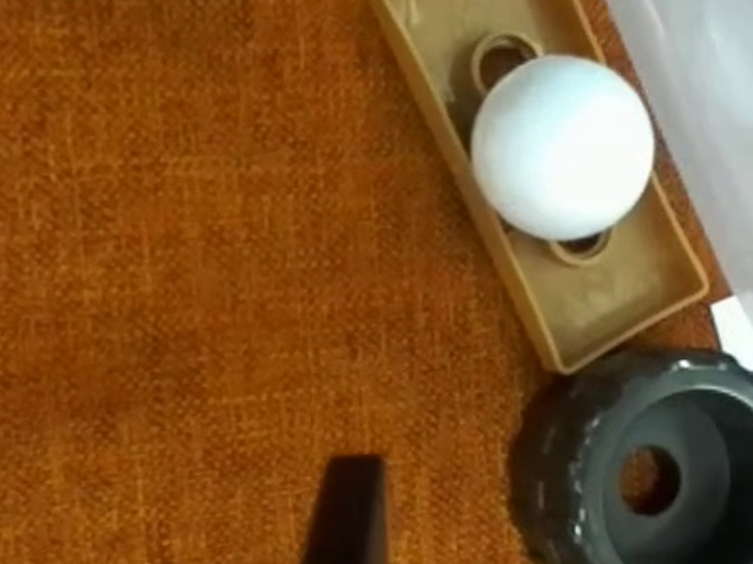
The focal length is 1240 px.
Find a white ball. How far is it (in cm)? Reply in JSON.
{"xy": [563, 149], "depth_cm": 23.7}
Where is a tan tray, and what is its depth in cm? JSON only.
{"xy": [480, 10], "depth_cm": 26.5}
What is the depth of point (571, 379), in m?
0.270
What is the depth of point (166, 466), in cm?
25.4
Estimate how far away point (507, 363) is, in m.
0.276
